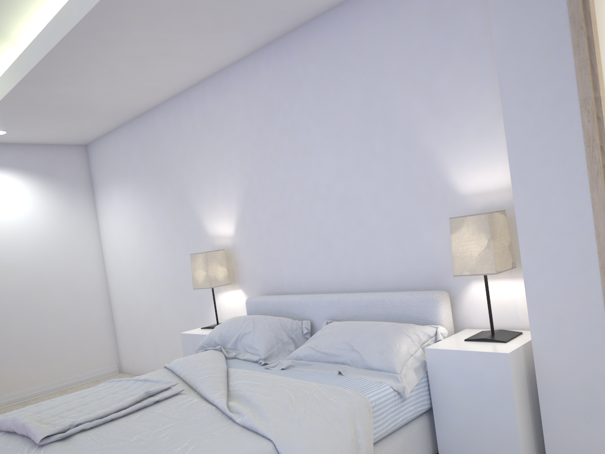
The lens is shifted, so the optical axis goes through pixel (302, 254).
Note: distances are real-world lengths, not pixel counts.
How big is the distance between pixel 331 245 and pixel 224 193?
115 cm

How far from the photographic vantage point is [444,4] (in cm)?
259

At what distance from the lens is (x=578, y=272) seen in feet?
6.65

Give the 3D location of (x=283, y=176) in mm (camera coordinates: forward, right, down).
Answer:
(3550, -126, -533)

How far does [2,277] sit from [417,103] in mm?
4262

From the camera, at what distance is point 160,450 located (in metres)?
1.84

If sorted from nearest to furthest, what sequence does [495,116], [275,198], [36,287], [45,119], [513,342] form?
[513,342] → [495,116] → [275,198] → [45,119] → [36,287]

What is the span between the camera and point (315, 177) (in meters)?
3.35

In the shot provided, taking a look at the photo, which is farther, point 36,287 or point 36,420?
point 36,287

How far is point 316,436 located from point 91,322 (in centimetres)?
436

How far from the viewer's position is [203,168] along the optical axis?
4.19 m

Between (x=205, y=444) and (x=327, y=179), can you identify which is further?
(x=327, y=179)

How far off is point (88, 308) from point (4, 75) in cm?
259

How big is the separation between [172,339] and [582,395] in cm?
365

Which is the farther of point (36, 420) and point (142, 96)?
point (142, 96)

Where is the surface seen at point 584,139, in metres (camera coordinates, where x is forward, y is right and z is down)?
(1.95, 1.05, -0.43)

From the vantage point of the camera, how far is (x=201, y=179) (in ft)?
13.9

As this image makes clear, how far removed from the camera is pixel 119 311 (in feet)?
18.4

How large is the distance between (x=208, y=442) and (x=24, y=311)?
13.3ft

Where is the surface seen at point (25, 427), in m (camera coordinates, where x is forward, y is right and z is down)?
(2.16, -1.15, 0.71)

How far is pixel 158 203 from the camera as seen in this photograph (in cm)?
475

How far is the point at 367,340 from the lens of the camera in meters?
2.58

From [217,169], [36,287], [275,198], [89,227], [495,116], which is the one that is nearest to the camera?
[495,116]
